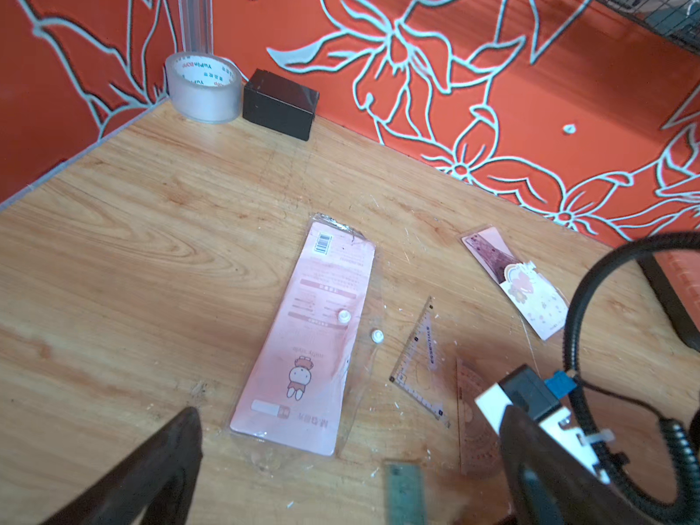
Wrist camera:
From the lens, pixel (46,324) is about 222 millimetres away.
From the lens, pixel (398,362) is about 294 millimetres away.
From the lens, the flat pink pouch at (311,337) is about 277 millimetres away.
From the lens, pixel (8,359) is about 205 millimetres away.
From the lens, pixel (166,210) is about 311 millimetres away.
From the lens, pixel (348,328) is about 293 millimetres away.
